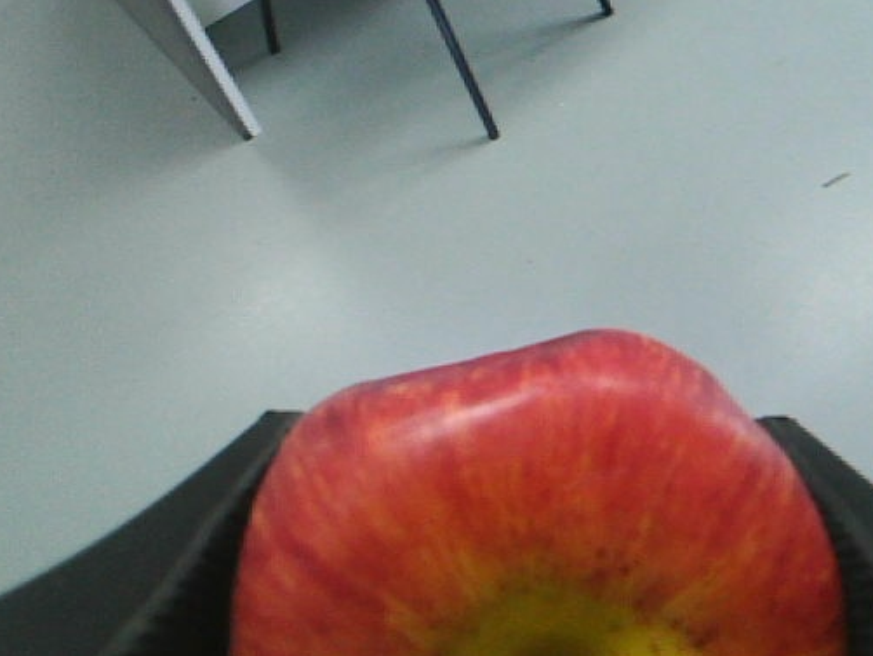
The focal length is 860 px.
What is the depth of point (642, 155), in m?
1.41
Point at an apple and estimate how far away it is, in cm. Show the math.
Position in the image: (557, 522)
Edge pixels: (251, 518), (819, 518)
Span in the image = 819 − 251 = 568 px
Real span ≈ 5.8 cm
Distance from the camera = focal length × real span / span in the image = 860 × 5.8 / 568 = 8.8 cm
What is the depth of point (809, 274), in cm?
126.3
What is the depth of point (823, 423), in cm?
114.2
